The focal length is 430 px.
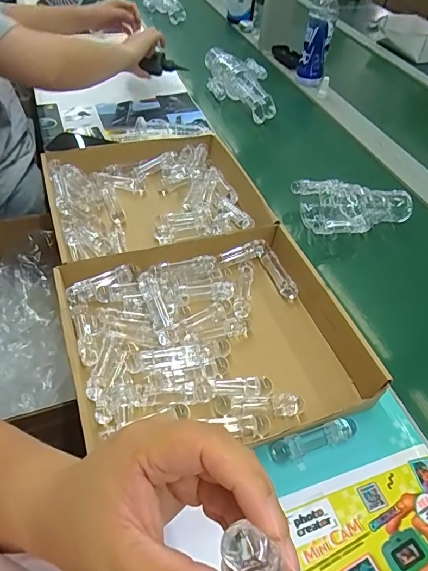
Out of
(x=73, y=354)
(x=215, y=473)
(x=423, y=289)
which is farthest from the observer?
(x=423, y=289)

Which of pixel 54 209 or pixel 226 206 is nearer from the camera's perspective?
pixel 54 209

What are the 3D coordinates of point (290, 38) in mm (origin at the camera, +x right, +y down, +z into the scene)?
(247, -794, 1371)

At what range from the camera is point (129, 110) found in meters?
0.940

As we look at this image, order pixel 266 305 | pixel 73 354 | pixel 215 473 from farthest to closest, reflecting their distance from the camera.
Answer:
1. pixel 266 305
2. pixel 73 354
3. pixel 215 473

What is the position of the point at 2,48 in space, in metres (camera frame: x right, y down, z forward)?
(-0.334, -0.374, 0.673)

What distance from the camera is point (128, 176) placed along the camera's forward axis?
2.429ft

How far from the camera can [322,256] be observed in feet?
2.356

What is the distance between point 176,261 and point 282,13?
1088mm

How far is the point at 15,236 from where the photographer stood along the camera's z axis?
80.5cm

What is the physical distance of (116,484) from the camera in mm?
183

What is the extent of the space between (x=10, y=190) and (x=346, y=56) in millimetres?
1176

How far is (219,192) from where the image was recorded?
72.3cm

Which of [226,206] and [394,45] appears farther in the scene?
[394,45]

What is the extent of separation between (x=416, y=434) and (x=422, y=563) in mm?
127

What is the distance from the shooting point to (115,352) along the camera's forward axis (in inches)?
19.55

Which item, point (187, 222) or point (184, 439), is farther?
point (187, 222)

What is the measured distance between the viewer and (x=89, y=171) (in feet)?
2.407

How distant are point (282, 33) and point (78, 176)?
986 millimetres

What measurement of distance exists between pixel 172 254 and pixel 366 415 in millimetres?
307

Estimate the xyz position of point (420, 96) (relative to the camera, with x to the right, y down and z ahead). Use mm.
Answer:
(673, -615, 1388)

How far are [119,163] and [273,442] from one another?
532 mm

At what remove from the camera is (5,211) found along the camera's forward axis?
93.1 centimetres
